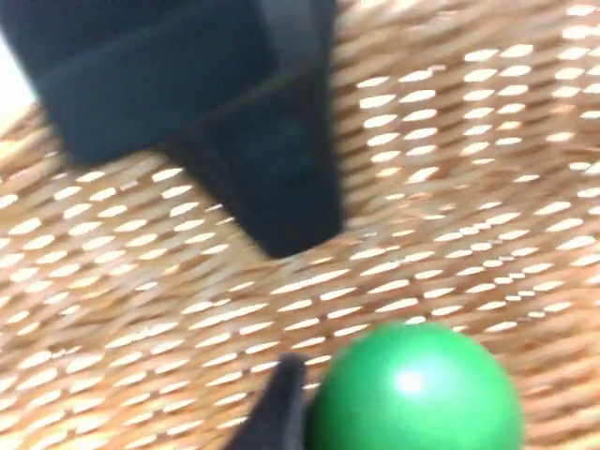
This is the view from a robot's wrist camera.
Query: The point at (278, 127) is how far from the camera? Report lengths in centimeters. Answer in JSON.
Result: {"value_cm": 11.3}
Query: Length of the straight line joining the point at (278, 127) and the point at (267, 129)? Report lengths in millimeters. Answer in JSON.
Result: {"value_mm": 2}
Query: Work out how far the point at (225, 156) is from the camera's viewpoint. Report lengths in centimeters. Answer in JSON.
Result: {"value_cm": 11.3}
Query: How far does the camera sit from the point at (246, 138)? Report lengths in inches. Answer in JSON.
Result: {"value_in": 4.4}
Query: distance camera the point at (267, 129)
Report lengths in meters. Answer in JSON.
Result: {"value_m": 0.112}
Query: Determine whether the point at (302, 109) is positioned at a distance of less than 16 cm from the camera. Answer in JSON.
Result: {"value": true}
